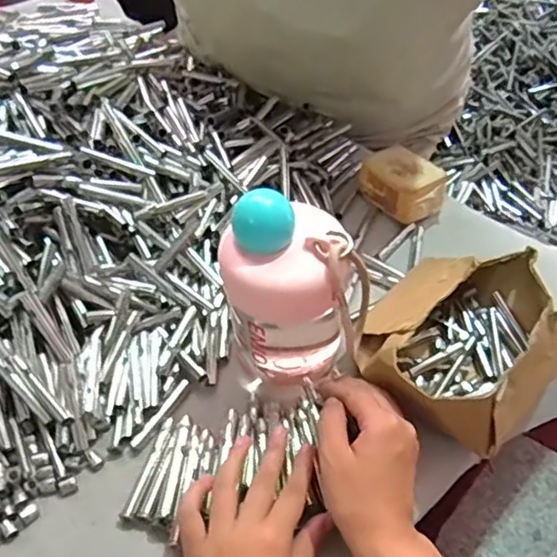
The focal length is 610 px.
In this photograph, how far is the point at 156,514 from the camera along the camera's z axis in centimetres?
41.6

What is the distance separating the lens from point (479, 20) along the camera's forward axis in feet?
3.288

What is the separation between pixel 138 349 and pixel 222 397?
7.9 centimetres

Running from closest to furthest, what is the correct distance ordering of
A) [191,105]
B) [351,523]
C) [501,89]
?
[351,523] → [191,105] → [501,89]

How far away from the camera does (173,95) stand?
26.79 inches

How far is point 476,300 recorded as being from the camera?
54.1cm

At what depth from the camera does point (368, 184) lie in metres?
0.638

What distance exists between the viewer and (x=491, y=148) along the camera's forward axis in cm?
93.7

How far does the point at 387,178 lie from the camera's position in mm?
621

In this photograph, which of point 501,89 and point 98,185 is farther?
point 501,89

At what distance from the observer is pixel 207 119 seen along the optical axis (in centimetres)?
65.7

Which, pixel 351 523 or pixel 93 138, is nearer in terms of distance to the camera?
pixel 351 523

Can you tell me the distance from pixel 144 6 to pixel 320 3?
0.897m

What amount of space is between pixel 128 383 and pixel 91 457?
60mm

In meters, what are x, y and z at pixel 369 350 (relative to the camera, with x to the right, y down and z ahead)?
(0.073, 0.058, 0.487)

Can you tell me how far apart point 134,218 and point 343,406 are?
0.263 m

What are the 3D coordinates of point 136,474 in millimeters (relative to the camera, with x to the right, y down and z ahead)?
(-103, 143, 448)

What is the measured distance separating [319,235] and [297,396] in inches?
5.20

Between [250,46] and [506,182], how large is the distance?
0.472 meters

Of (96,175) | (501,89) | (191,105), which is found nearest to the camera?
(96,175)

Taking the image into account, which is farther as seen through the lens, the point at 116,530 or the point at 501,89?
the point at 501,89

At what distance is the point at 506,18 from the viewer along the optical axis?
100.1cm

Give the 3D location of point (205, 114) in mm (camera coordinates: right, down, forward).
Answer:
(-75, -171, 667)
